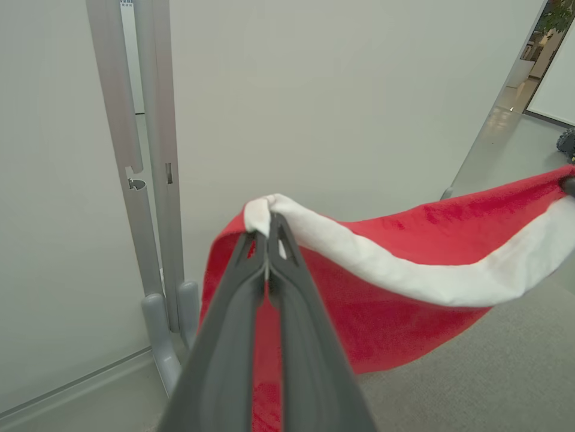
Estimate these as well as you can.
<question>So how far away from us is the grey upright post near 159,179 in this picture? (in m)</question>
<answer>0.411 meters.</answer>
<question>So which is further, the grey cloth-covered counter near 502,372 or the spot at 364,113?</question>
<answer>The spot at 364,113.</answer>
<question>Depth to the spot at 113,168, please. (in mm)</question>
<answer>363 millimeters.</answer>
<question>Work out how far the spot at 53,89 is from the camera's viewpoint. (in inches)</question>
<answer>11.0 inches.</answer>
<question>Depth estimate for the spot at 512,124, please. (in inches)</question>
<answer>120.2 inches.</answer>
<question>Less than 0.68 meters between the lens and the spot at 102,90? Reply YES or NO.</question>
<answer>YES.</answer>
